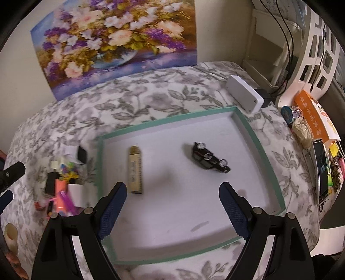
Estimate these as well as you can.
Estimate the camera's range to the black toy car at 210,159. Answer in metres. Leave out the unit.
0.195

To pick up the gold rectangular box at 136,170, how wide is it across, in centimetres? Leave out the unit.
2.3

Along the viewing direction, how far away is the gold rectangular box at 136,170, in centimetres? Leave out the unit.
20.2

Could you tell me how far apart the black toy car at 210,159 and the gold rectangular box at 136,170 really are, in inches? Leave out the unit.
4.6

